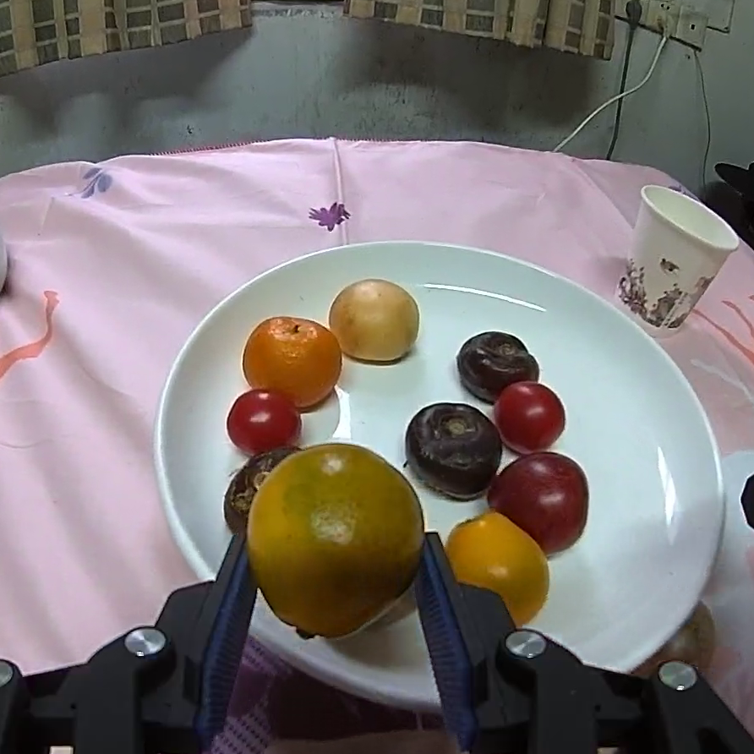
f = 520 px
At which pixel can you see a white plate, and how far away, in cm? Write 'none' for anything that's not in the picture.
<655, 552>, 19 cm
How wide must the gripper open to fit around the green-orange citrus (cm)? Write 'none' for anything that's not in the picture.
~4 cm
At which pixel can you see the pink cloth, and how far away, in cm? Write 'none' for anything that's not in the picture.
<37, 467>, 22 cm
